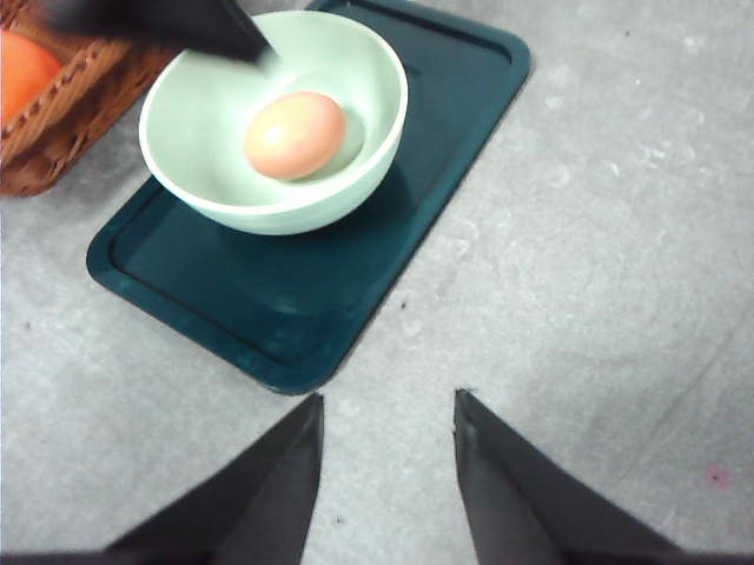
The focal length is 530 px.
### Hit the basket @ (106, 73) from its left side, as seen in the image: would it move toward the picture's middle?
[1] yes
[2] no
1

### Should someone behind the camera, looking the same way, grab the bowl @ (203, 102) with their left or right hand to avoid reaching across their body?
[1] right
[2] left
2

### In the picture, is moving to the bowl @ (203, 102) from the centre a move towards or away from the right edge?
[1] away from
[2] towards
1

